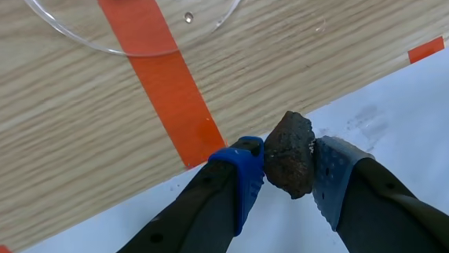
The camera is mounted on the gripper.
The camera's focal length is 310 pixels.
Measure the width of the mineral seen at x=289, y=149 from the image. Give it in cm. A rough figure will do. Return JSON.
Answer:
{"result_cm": 2}
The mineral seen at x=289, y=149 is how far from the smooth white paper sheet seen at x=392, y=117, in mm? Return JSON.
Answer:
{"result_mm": 60}
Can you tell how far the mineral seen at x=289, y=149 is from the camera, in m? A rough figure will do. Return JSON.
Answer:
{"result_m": 0.13}
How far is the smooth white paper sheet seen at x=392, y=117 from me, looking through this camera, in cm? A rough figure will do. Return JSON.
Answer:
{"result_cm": 15}
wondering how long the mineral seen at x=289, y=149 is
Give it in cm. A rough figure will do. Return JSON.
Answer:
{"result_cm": 4}
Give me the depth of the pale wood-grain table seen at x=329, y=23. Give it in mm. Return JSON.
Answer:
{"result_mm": 136}
